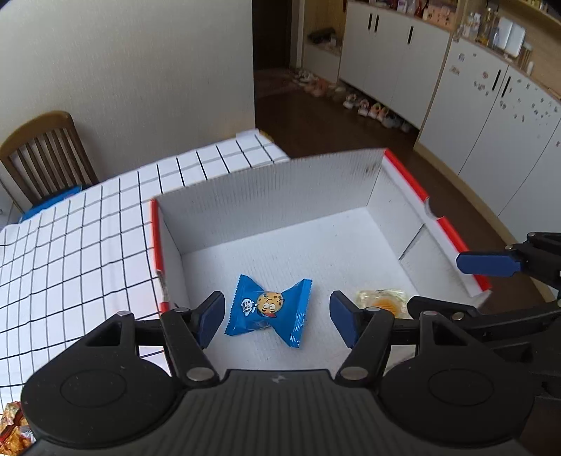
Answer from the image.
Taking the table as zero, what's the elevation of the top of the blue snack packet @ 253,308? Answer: roughly 51 millimeters
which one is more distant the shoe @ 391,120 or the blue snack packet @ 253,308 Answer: the shoe
